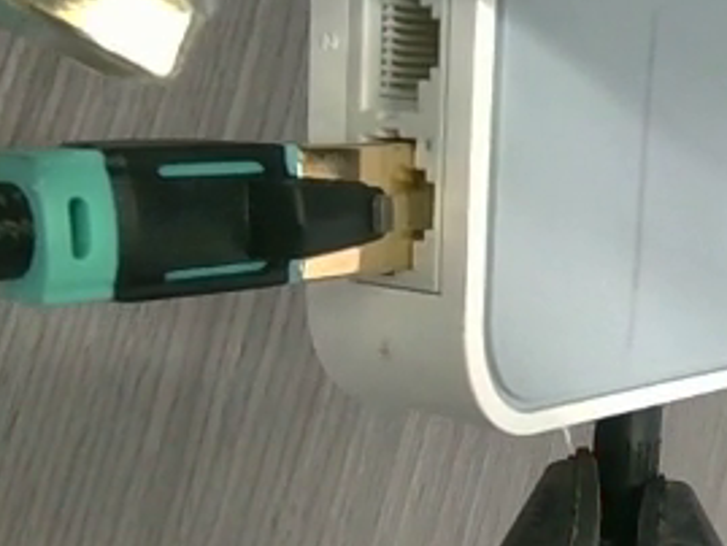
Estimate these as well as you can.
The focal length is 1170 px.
**Question:** Along the viewing direction, how far away is pixel column 593, row 179? Answer in a sentence.
**Answer:** I'd say 4.5 inches.

**Question:** Estimate depth: pixel column 425, row 117. Tell me briefly.
**Answer:** Around 4.2 inches.

**Question:** How far into the scene is pixel column 117, row 14, counting from the camera? Answer in a sentence.
**Answer:** The camera is 3.4 inches from pixel column 117, row 14.

**Question:** Which is farther from the spot the photo was taken from, pixel column 71, row 190 or pixel column 649, row 82? Answer in a sentence.
**Answer:** It would be pixel column 649, row 82.

**Question:** How far apart, point to point, are pixel column 425, row 117 and pixel column 71, row 190? Answer in a sentence.
**Answer:** It's about 1.2 inches.

**Question:** From this vantage point, how far off is pixel column 347, row 355? Tell me briefly.
**Answer:** Looks like 4.6 inches.

